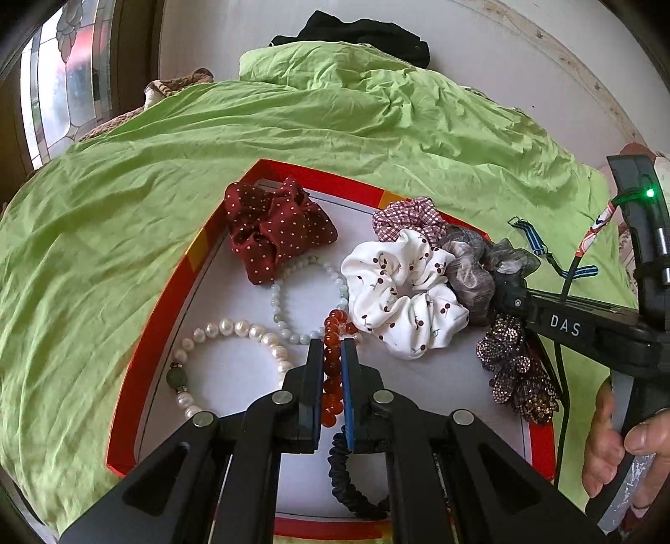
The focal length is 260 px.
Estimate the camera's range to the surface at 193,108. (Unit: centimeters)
Around 33.4 centimeters.
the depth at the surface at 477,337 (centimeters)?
17.8 centimeters from the camera.
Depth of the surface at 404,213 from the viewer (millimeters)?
Estimated at 214 millimeters.
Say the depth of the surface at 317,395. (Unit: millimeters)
I'd say 81 millimeters.
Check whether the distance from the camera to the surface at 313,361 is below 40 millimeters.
no
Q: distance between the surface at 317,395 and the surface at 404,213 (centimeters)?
About 17.8 centimeters apart.
